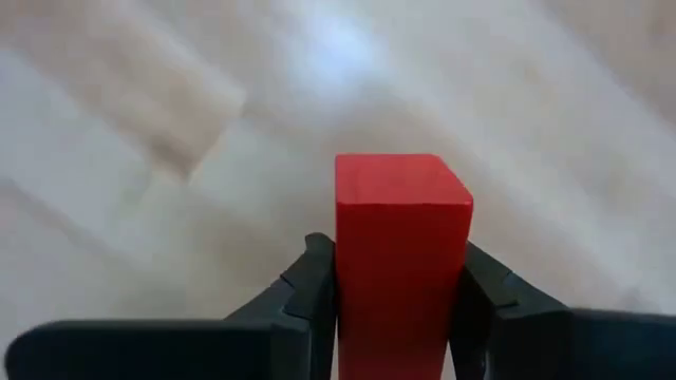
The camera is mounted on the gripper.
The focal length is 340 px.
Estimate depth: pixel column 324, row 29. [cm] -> 14.4 cm.
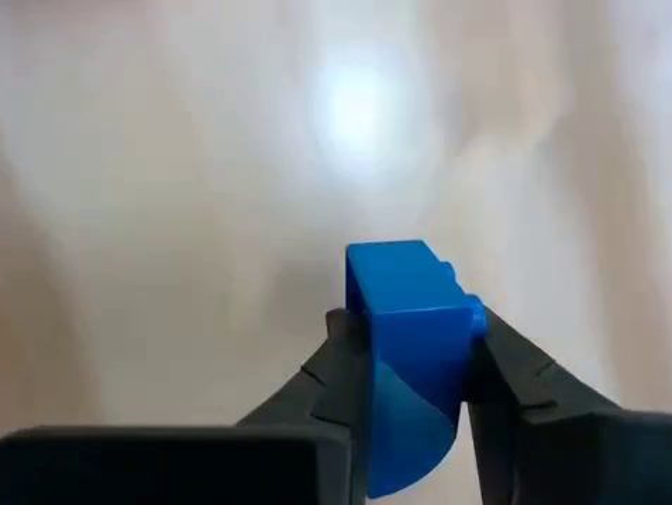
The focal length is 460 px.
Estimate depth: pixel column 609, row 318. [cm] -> 17.7 cm.
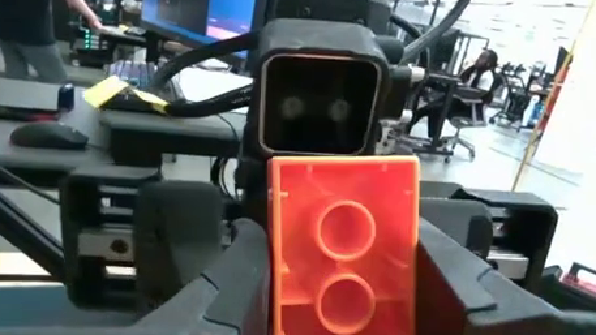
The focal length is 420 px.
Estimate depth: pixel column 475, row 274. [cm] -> 7.6 cm.
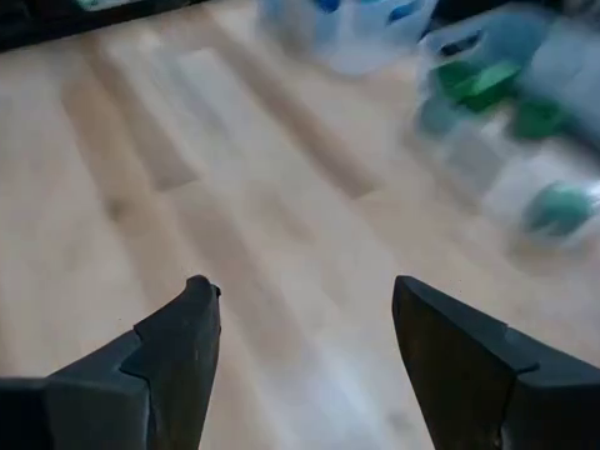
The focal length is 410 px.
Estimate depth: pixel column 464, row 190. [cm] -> 35.8 cm.
